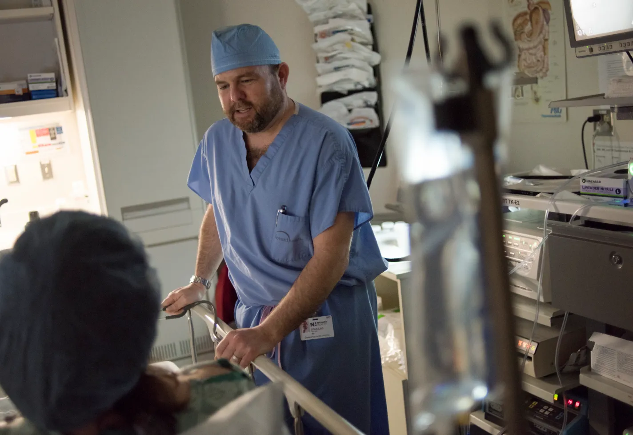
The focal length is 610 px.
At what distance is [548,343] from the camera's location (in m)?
1.79

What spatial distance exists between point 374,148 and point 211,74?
0.96 m

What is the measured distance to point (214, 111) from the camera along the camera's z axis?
3.27 metres

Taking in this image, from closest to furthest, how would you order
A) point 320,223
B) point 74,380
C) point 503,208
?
1. point 503,208
2. point 74,380
3. point 320,223

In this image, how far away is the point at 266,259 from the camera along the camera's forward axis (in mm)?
1555

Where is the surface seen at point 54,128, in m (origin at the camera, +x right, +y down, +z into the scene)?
(-1.38, -0.47, 3.24)

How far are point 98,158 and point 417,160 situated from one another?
8.70 ft

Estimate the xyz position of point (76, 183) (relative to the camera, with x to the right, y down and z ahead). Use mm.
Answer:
(-1276, -181, 3268)

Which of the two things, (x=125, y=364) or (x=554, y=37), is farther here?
(x=554, y=37)

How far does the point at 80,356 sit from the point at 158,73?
2433 mm

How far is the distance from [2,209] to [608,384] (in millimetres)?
2862

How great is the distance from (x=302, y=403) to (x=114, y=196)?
2.04 m

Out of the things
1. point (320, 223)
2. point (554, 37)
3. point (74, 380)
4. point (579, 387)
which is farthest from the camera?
point (554, 37)

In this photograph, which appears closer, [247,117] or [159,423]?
[159,423]

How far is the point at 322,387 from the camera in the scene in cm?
156

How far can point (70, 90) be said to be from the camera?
3020mm

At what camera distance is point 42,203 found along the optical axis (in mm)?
3236

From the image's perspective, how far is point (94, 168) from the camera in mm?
2896

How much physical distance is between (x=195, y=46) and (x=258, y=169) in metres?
1.86

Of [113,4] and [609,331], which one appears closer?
[609,331]

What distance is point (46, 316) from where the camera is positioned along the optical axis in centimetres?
63

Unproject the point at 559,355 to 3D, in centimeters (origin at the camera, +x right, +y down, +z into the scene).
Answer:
(72, 41, 181)

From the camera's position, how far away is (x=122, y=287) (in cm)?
66
